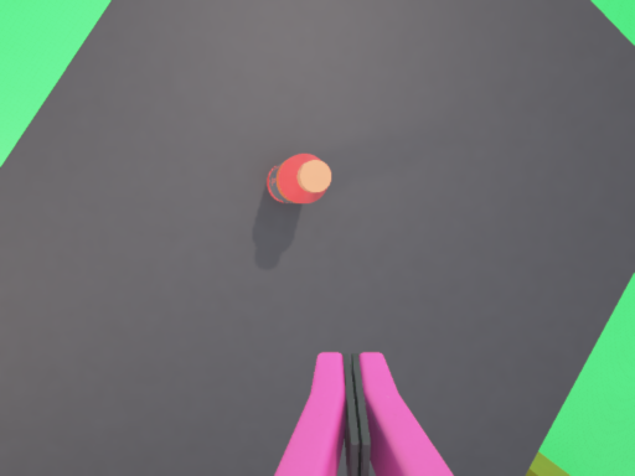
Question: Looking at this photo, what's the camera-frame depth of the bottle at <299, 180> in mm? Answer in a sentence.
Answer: The distance from the camera to the bottle at <299, 180> is 382 mm.

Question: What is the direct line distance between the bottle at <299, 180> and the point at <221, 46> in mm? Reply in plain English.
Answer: Straight-line distance, the bottle at <299, 180> to the point at <221, 46>: 221 mm.

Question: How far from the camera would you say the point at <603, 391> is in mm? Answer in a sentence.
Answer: Along the camera's viewing axis, the point at <603, 391> is 1692 mm out.

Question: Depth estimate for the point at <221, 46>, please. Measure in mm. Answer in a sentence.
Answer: Measured from the camera, the point at <221, 46> is 481 mm away.

